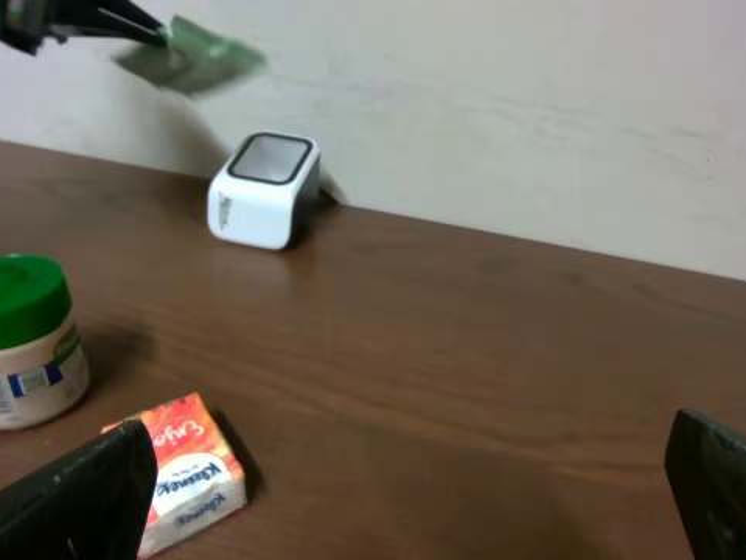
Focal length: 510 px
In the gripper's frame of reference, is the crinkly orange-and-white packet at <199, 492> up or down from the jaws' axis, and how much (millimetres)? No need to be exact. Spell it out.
One hundred nineteen millimetres down.
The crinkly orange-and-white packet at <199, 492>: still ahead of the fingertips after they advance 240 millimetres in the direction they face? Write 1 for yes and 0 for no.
0
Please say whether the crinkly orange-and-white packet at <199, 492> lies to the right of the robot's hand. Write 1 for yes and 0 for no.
0
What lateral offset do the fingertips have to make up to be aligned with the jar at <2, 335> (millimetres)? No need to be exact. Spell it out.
Two hundred five millimetres to the left.
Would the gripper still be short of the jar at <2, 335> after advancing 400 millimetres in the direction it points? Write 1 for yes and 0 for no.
0
